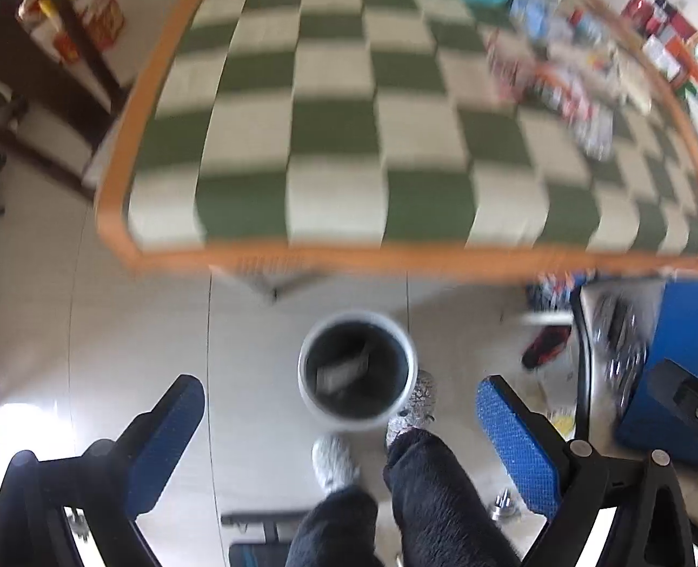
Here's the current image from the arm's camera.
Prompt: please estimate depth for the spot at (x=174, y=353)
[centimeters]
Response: 93.5 centimeters.

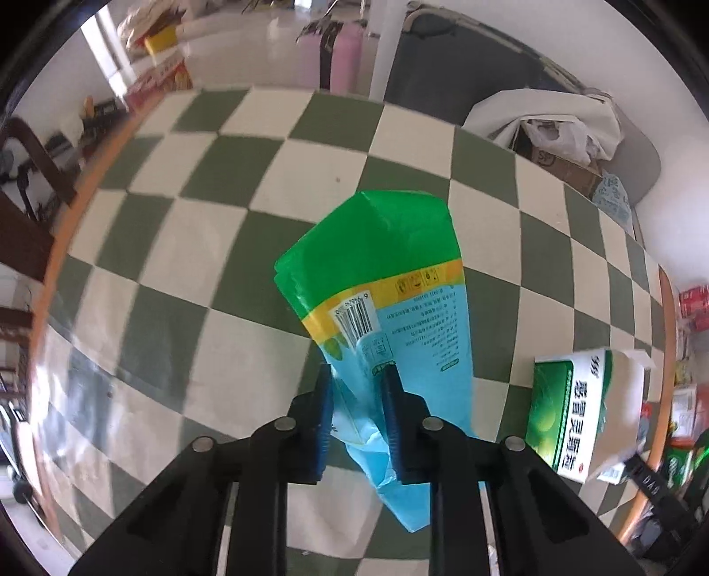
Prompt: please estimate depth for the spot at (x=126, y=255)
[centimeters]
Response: 21.6 centimeters.

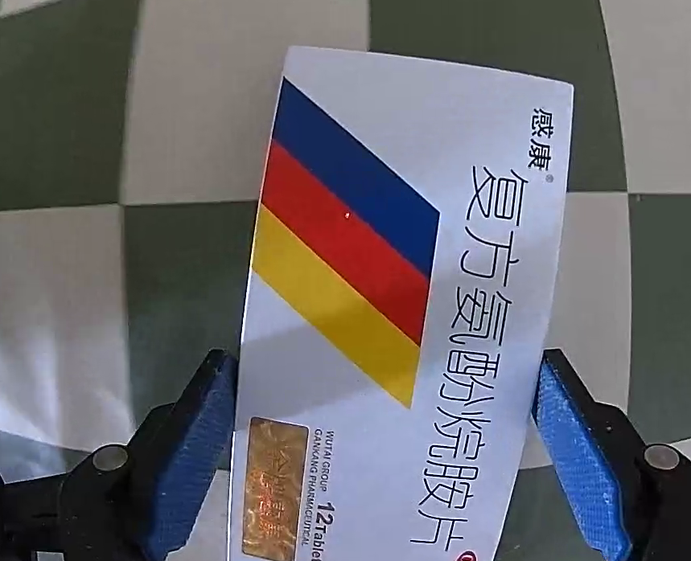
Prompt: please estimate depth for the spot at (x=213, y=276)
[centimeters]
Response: 16.8 centimeters.

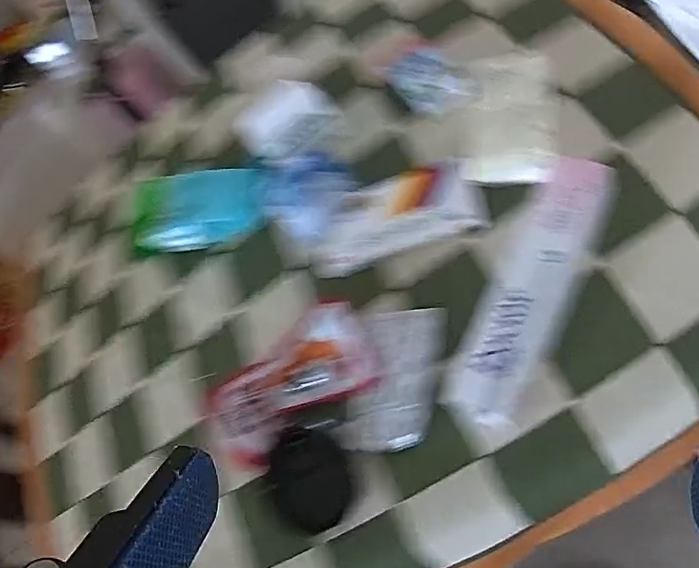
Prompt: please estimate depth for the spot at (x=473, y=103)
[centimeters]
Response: 53.4 centimeters.

